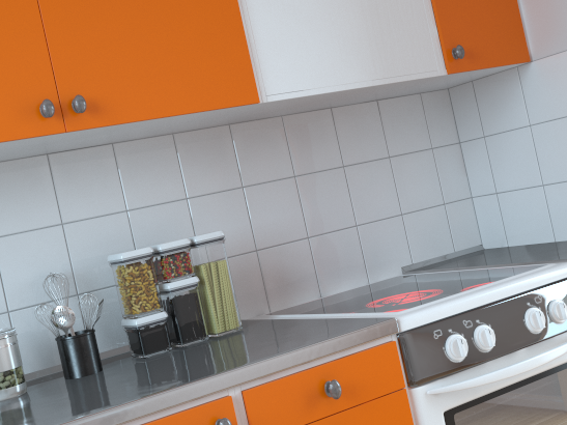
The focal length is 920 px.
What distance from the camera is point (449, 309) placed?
6.95 ft

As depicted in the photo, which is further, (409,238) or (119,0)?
(409,238)

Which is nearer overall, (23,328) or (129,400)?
(129,400)

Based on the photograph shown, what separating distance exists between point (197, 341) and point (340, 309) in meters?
0.38

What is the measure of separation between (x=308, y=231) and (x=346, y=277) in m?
0.19

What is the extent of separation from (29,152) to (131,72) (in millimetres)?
350

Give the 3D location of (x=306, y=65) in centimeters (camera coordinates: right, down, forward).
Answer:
(6, -38, 238)

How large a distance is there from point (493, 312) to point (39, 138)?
111 cm

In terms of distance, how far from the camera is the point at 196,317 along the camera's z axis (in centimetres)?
228

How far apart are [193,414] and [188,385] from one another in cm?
6

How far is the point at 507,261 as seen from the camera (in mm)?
2635

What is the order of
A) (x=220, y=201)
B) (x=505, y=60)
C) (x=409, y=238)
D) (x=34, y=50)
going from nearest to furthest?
1. (x=34, y=50)
2. (x=220, y=201)
3. (x=505, y=60)
4. (x=409, y=238)

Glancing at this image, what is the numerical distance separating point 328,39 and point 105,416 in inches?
48.1

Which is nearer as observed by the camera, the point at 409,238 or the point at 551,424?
the point at 551,424

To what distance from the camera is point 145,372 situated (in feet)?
6.46

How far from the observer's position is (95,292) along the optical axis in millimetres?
2355

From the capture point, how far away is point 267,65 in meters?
2.31

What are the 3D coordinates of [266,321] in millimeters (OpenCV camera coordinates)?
(-44, 286, 2407)

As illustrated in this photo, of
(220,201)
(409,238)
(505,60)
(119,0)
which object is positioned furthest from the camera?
(409,238)

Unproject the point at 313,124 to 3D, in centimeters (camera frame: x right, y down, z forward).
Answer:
(9, -27, 281)

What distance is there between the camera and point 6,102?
1.91 m

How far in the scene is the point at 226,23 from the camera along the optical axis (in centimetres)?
224

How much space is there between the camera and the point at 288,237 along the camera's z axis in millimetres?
2710
